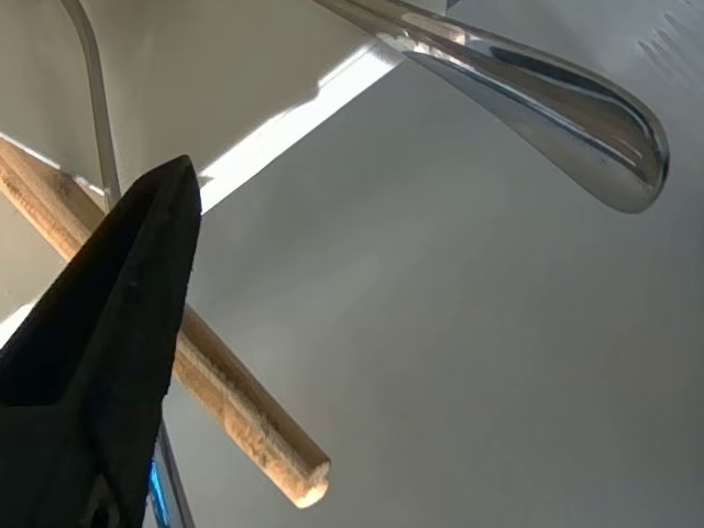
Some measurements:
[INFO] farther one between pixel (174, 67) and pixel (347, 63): Pixel (174, 67).
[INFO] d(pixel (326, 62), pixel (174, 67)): 49 millimetres.
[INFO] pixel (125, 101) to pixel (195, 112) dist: 25 millimetres.
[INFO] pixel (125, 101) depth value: 200 millimetres.
